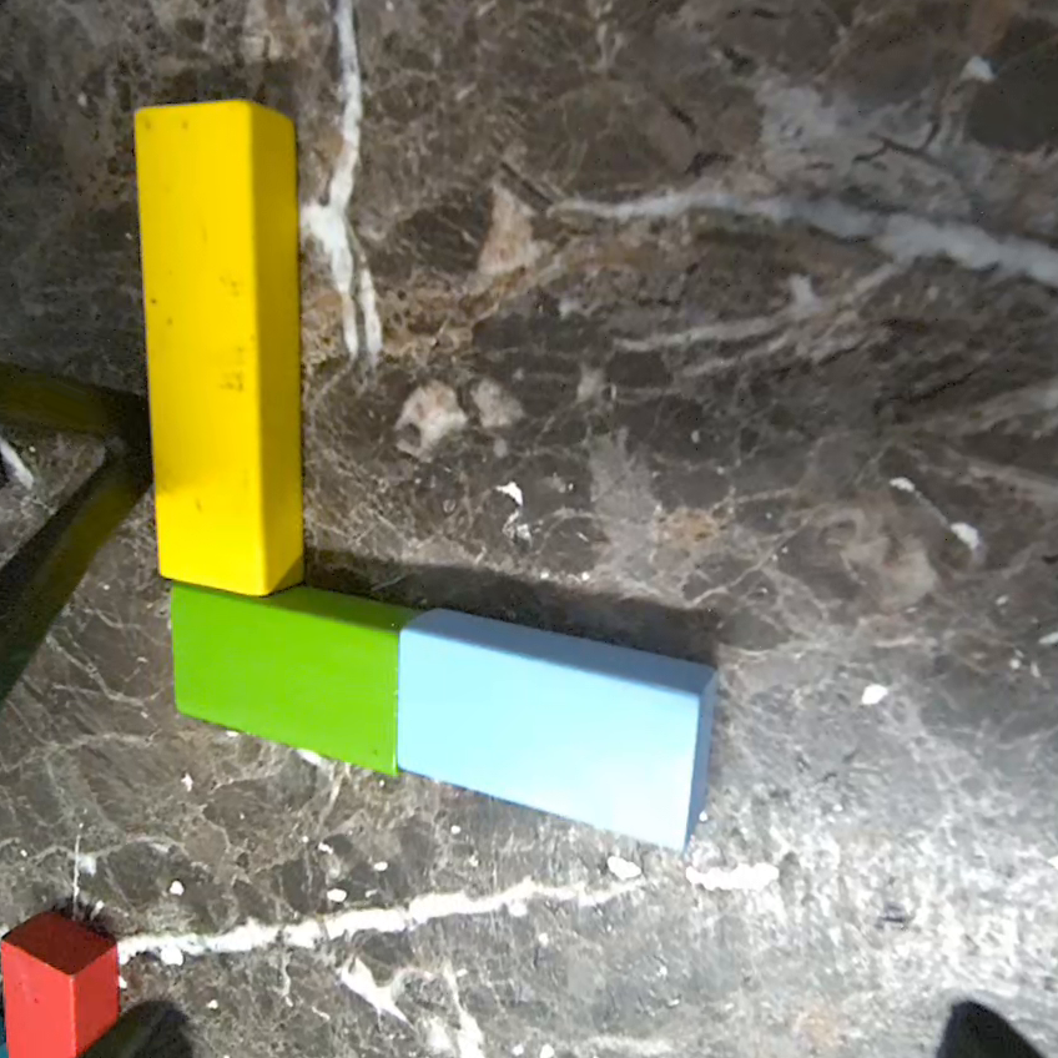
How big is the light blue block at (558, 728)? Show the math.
Actual span ≈ 6.0 cm
Edges: (399, 693), (707, 761)
Apparent span = √((707 − 399)² + (761 − 693)²) = 315 px
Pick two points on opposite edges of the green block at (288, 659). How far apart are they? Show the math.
Actual span ≈ 3.2 cm
Edges: (273, 740), (303, 587)
Apparent span = √((303 − 273)² + (740 − 587)²) = 156 px
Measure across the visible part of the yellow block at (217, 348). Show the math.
Actual span ≈ 3.2 cm
Edges: (148, 351), (299, 346)
Apparent span = √((299 − 148)² + (351 − 346)²) = 151 px
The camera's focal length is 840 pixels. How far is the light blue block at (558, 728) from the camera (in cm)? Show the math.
Distance = focal length × actual span ÷ apparent span = 840 × 6.0 ÷ 315 = 16.0 cm
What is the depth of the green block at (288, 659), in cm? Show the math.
Distance = focal length × actual span ÷ apparent span = 840 × 3.2 ÷ 156 = 17.2 cm
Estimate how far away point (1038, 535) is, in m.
0.13
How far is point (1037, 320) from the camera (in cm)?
12.5
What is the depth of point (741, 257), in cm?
14.1
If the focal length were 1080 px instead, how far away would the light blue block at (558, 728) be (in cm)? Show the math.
Distance = focal length × actual span ÷ apparent span = 1080 × 6.0 ÷ 315 = 20.6 cm
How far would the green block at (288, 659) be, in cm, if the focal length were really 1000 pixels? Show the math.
Distance = focal length × actual span ÷ apparent span = 1000 × 3.2 ÷ 156 = 20.5 cm
